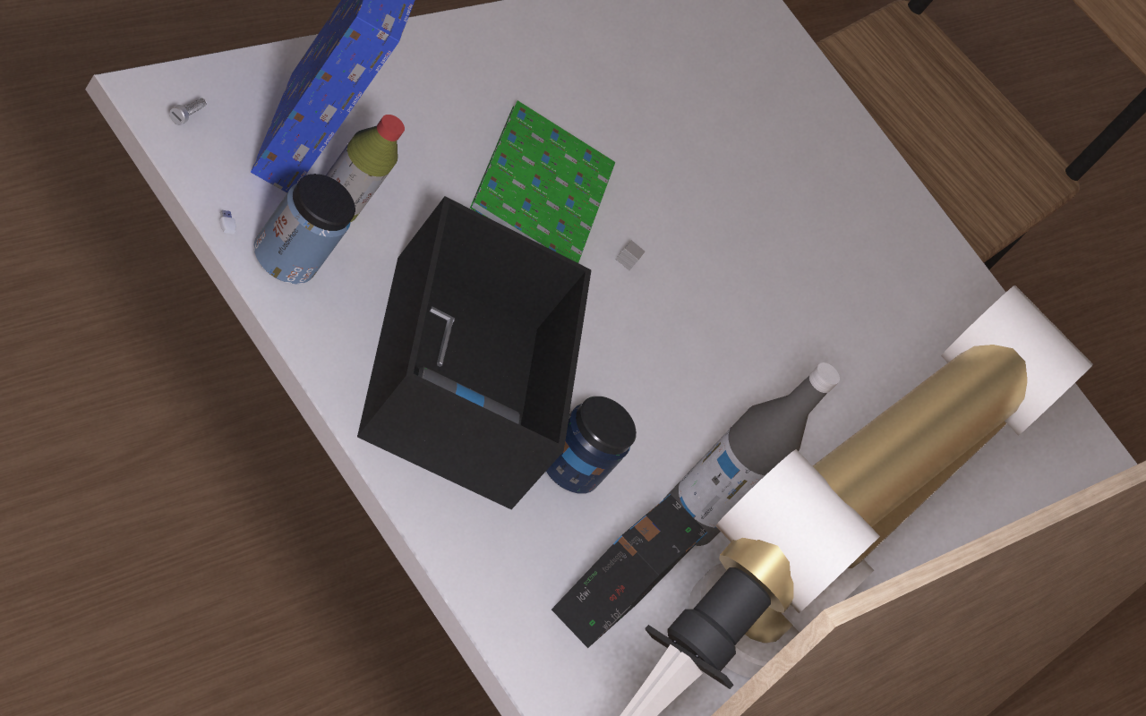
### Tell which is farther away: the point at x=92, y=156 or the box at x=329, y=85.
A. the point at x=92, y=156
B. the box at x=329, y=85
A

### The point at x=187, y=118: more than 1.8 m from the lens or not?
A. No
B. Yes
B

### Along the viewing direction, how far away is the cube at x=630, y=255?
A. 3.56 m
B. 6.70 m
A

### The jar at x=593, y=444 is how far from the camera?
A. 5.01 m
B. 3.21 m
B

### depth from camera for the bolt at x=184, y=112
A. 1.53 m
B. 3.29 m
B

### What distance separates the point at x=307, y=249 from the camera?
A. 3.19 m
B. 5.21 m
A

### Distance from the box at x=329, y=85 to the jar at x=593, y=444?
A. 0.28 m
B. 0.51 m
B

